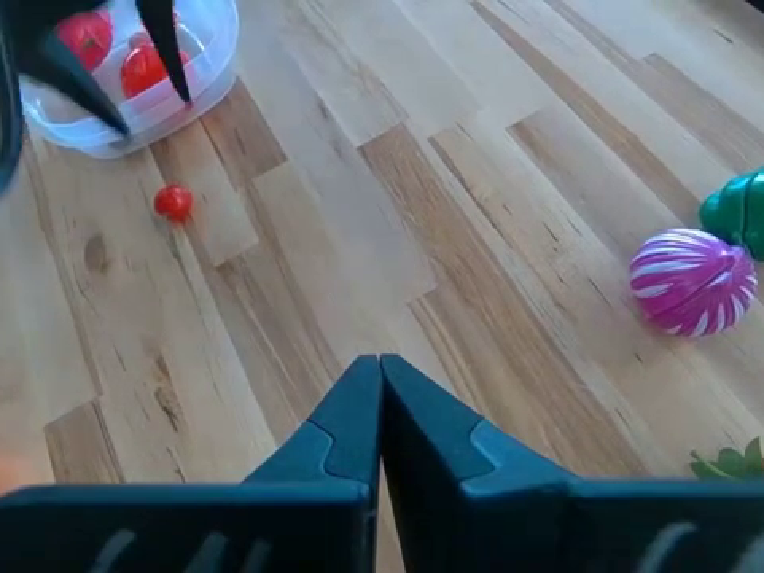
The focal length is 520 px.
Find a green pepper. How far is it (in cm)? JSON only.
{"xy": [761, 214], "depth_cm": 25.3}
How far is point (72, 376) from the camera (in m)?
0.336
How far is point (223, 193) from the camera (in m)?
0.367
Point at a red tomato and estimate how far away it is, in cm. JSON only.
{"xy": [174, 199], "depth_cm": 35.7}
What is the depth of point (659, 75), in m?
0.334
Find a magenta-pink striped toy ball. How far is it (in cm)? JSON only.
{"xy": [691, 271], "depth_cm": 24.6}
